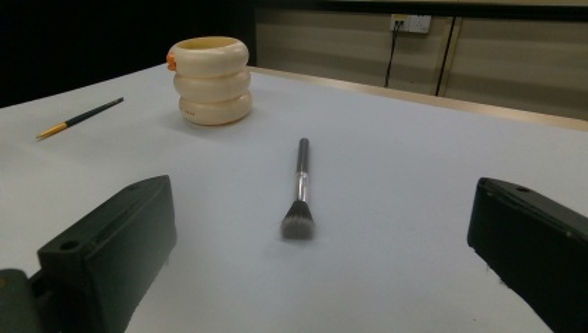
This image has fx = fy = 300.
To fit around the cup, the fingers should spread 9.8 cm.
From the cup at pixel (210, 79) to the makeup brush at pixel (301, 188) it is 19.3 cm.
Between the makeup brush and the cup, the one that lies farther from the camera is the cup.
